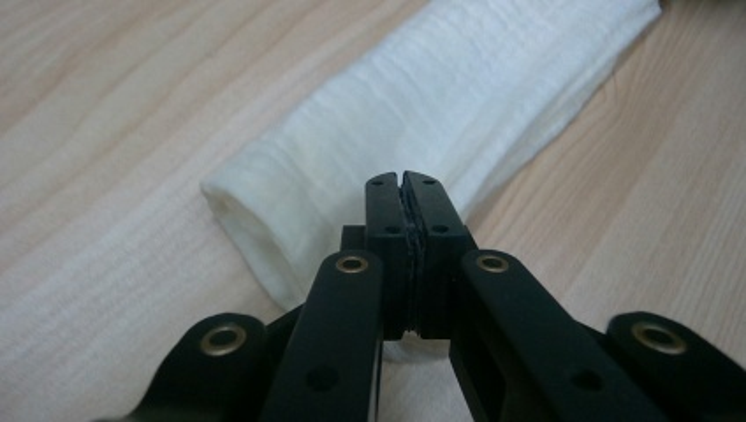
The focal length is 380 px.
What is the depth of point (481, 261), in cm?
7.6
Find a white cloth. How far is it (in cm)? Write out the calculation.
Pixel: (446, 108)
Endpoints: (382, 44), (493, 189)
Span in pixels = √((493 - 382)² + (189 - 44)²) = 183 px
Physical span ≈ 7.4 cm
Distance = focal length × physical span / span in pixels = 380 × 7.4 / 183 = 15.4 cm
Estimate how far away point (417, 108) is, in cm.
14.6
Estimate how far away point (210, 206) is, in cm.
12.0
